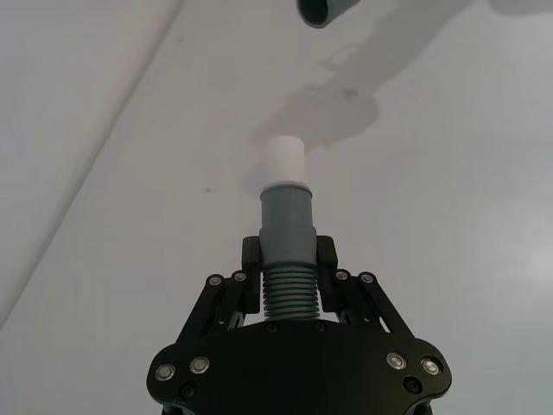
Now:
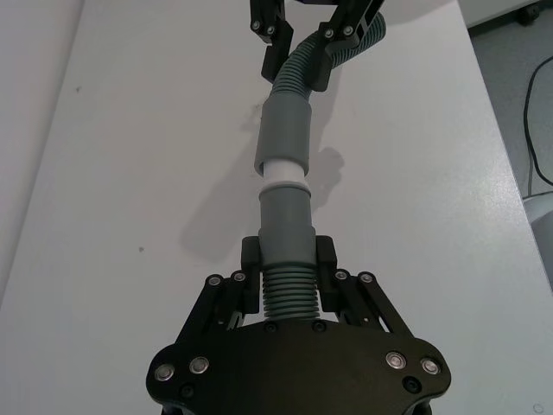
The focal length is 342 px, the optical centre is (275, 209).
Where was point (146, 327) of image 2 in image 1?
[208, 261]
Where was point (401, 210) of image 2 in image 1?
[476, 229]
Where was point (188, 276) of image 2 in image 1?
[257, 230]
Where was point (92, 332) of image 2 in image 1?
[160, 252]
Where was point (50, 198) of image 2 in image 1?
[150, 131]
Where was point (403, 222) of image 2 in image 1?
[475, 241]
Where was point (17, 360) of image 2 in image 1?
[91, 254]
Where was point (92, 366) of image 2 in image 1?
[153, 279]
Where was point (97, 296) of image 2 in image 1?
[171, 223]
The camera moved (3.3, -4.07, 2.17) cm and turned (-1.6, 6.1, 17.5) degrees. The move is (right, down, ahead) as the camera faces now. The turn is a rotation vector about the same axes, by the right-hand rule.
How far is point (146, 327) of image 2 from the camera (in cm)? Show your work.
Match in image 1: (208, 261)
Lens distortion: small
Corrected for the turn = (208, 261) rotated by (1.6, -6.1, -17.5) degrees = (188, 276)
Parallax in y = 276 − 327 = -51 px
Pixels from centre = 276 − 209 = 67 px
Depth = (focal length × move down − pixels from centre × move ahead) / parallax = (342 × (-4.07) − 67 × 2.17) / (-51) = (-1391.94 − 145.39) / (-51) = -1537.33 / (-51) = 30.1 cm
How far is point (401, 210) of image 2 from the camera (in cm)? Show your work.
Match in image 1: (476, 229)
Lens distortion: small
Corrected for the turn = (476, 229) rotated by (1.6, -6.1, -17.5) degrees = (426, 166)
Parallax in y = 166 − 210 = -44 px
Pixels from centre = 166 − 209 = -43 px
Depth = (focal length × move down − pixels from centre × move ahead) / parallax = (342 × (-4.07) − (-43) × 2.17) / (-44) = (-1391.94 − (-93.31)) / (-44) = -1298.63 / (-44) = 29.5 cm
